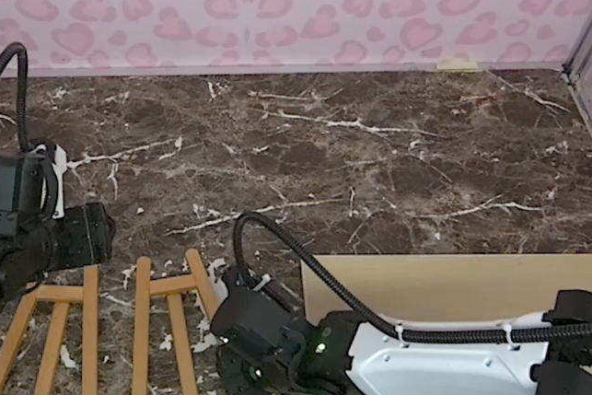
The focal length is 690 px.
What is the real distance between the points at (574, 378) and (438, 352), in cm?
10.9
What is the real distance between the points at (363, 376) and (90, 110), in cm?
72.5
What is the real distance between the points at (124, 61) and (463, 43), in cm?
61.3
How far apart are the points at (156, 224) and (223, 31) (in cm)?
37.6
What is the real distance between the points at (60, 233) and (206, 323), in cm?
28.8
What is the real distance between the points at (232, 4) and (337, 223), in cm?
40.9
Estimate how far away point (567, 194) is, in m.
1.068
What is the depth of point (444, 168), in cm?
110.0
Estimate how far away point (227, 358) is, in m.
0.775
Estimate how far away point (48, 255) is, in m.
0.697
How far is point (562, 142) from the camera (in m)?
1.132
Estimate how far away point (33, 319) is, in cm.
94.2
